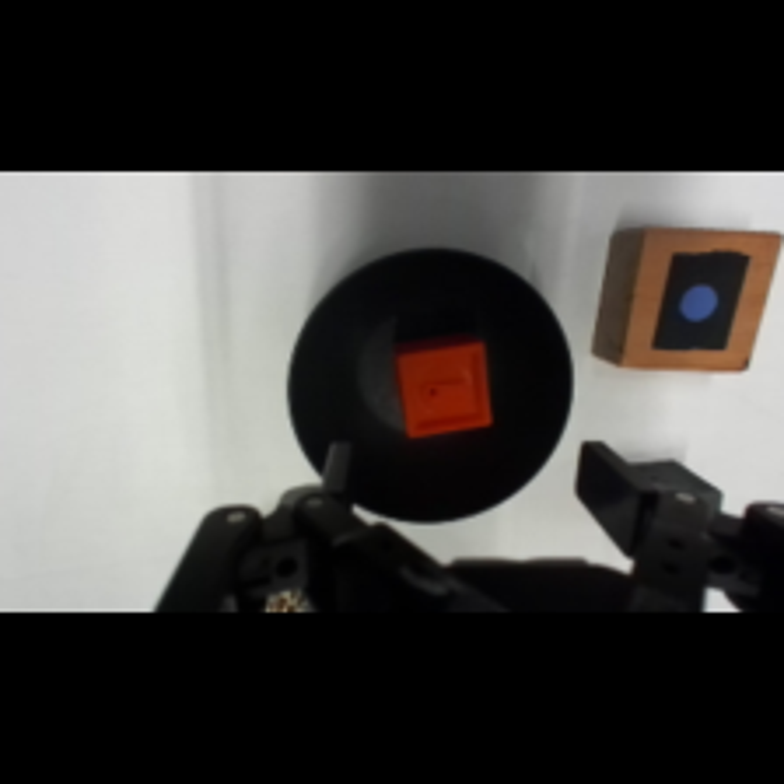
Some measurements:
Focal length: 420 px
Operator: How far away does the red cube sit from the point where this was shot?
Robot: 27.3 cm
Operator: gripper aperture needed for the red cube?
Robot: 5.7 cm
Operator: What's the camera's distance to the black bowl?
Robot: 28.0 cm
